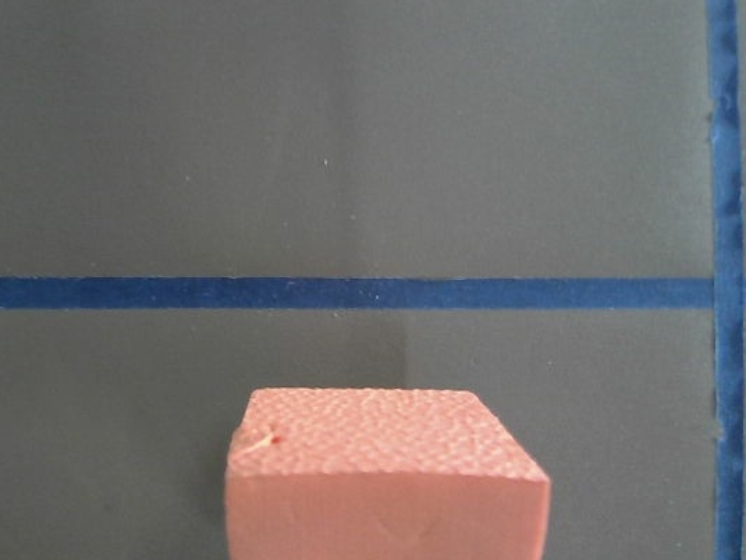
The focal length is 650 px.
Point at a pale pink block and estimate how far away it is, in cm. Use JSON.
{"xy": [372, 479], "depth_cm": 12.1}
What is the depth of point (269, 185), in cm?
20.6
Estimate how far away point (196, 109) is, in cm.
20.6
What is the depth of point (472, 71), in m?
0.21
